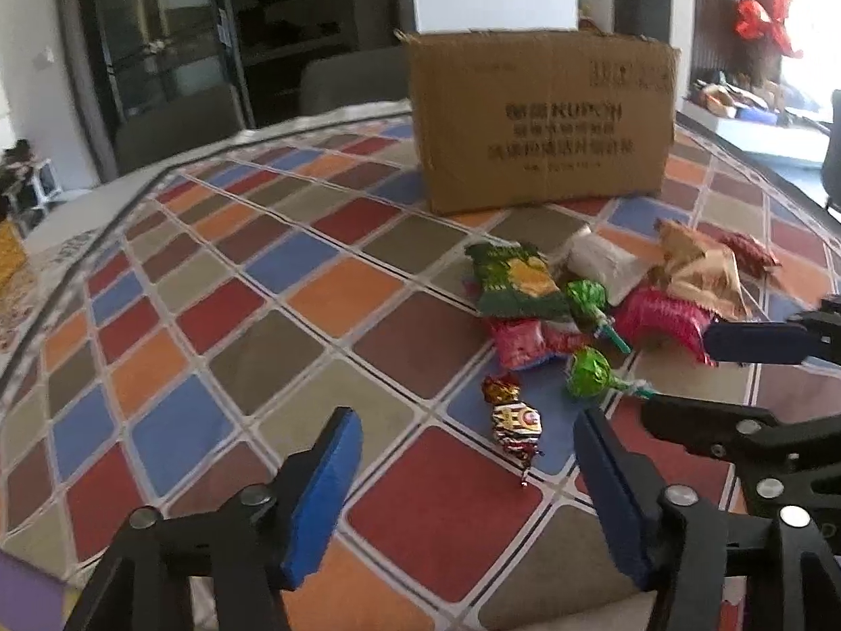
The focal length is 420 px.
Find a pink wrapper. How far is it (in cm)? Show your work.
Location: (526, 343)
Edge pixels: (494, 344), (583, 346)
Apparent span = sqrt((583 - 494)**2 + (346 - 344)**2) = 89 px
True span ~ 5.0 cm
Distance = focal length * true span / apparent span = 420 * 5.0 / 89 = 23.6 cm
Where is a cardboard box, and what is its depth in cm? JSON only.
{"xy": [518, 118], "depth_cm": 29.8}
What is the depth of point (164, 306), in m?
0.288
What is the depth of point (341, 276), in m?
0.299
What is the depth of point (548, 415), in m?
0.200
